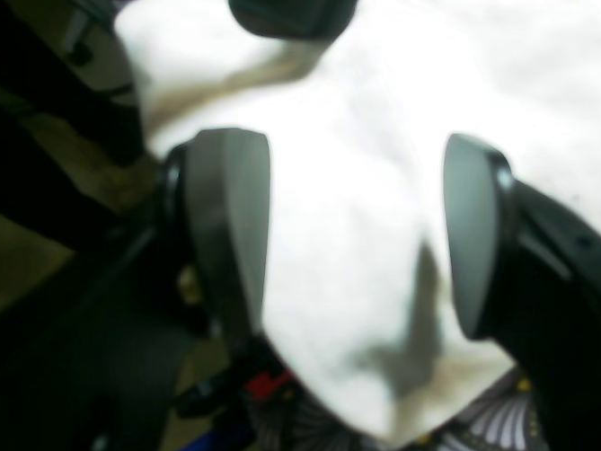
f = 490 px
Of the point at column 444, row 348 and the point at column 549, row 287, the one farther from the camera is the point at column 444, row 348.
Of the point at column 537, row 427 and the point at column 552, row 334, the one farther from the camera is the point at column 537, row 427.
Of the point at column 596, row 370 and the point at column 287, row 375, the one farther from the camera is the point at column 287, row 375.
